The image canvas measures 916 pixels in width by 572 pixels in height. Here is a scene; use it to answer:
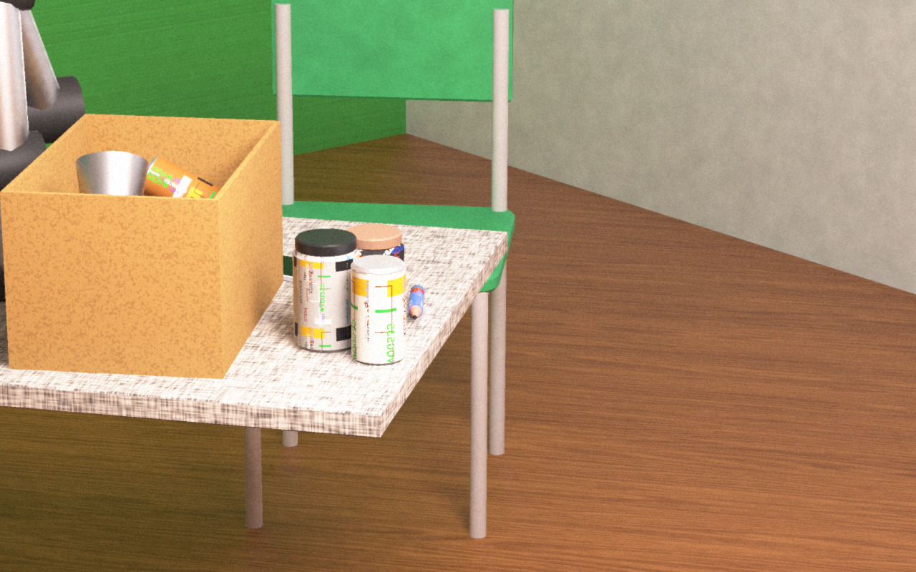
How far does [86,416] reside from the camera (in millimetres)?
4834

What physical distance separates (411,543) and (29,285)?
1382 mm

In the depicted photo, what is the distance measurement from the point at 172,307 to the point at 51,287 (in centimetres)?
14.6

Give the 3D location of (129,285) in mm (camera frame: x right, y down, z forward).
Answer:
(-386, 0, 3016)

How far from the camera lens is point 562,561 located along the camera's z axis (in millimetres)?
4207

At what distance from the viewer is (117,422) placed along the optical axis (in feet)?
15.755

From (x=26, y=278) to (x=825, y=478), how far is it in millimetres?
1950

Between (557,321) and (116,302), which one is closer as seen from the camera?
(116,302)

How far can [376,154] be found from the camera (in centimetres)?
666.7

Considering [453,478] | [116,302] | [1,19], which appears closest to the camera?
[116,302]

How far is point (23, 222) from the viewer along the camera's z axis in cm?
300.8

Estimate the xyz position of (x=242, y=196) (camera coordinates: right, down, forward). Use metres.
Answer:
(-0.261, -0.109, 3.105)

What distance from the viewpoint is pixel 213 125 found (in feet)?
10.940

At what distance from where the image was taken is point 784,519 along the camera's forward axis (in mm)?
4379

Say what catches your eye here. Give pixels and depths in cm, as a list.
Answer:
- marker [416,302]: 325.8 cm

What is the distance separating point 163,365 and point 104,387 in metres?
0.077

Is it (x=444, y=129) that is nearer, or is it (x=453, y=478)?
(x=453, y=478)

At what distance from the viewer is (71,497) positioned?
445.5 centimetres
